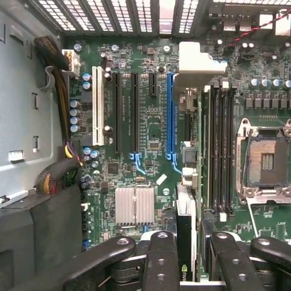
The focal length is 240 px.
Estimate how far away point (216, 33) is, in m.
0.27
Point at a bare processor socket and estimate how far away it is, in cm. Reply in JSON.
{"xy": [267, 159], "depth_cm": 28.5}
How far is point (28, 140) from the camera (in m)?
0.20
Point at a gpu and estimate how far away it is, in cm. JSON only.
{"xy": [185, 243], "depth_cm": 12.8}
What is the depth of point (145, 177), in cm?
27.8
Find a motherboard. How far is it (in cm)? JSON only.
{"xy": [156, 145], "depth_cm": 27.5}
